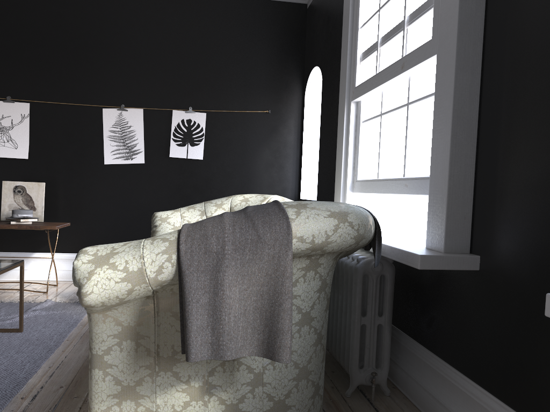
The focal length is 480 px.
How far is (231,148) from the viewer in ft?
19.4

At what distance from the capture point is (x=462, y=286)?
232cm

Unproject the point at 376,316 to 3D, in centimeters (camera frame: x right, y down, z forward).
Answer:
(59, 58, 275)

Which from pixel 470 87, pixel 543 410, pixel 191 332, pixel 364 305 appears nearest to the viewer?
pixel 191 332

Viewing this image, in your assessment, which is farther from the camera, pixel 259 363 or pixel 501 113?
pixel 501 113

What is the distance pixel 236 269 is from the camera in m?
1.65

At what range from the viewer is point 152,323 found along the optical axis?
1810 millimetres

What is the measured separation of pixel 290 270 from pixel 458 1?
58.8 inches

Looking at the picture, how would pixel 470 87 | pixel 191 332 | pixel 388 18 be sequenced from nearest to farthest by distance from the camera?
pixel 191 332 → pixel 470 87 → pixel 388 18

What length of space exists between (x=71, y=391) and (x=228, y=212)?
5.42ft

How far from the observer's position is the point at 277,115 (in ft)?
19.6

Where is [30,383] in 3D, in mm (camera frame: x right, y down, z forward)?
(-1412, 972, 2754)

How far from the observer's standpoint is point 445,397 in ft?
7.87

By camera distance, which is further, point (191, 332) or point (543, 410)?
point (543, 410)

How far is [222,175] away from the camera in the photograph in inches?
233

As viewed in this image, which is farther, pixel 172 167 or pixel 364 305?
pixel 172 167

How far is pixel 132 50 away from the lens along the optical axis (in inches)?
223

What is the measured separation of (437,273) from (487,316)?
1.56ft

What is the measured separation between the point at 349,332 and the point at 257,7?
4.51m

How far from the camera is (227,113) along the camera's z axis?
588 cm

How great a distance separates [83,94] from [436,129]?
15.0 ft

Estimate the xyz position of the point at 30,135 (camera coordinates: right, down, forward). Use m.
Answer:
(-2.84, -0.93, 5.53)

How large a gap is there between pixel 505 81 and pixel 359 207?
83 centimetres
